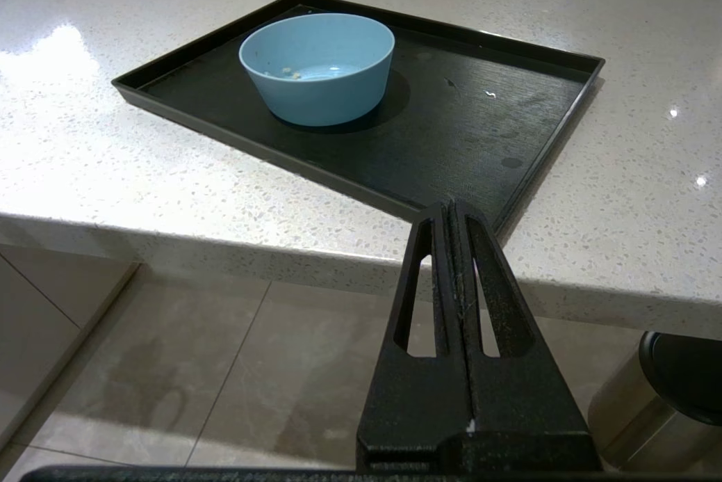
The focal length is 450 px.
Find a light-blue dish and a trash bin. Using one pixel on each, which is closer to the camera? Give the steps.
Light-blue dish: at (316, 58), depth ~ 40.0 cm
Trash bin: at (684, 392), depth ~ 74.4 cm
Comparison: 40.0 < 74.4
Closer: light-blue dish
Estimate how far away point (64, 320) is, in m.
1.029
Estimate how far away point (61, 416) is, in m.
1.037
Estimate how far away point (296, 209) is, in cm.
28.6
